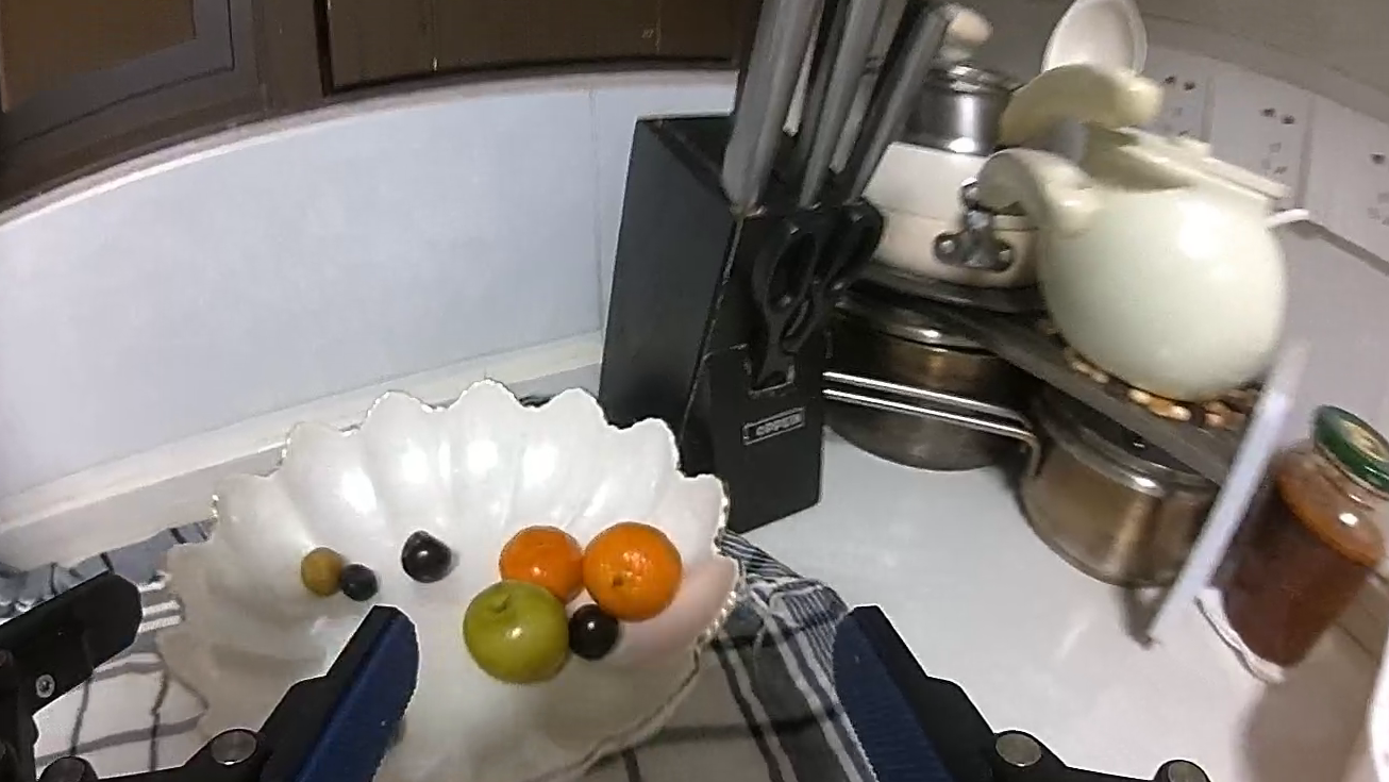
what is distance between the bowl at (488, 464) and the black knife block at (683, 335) Somewhere around 14.9 centimetres.
